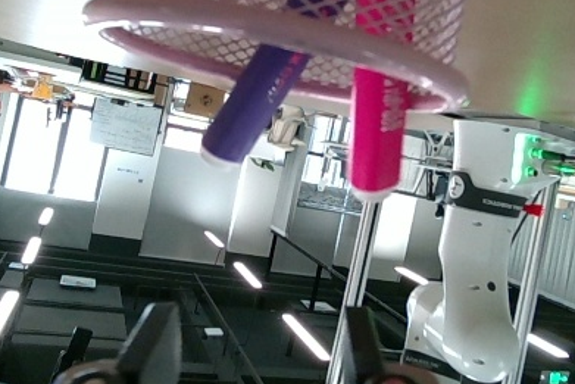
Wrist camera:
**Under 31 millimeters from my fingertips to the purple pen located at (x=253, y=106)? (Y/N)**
N

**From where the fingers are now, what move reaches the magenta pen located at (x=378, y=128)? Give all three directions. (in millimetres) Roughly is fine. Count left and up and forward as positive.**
[-29, 63, -23]

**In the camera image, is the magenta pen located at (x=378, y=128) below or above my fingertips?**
above

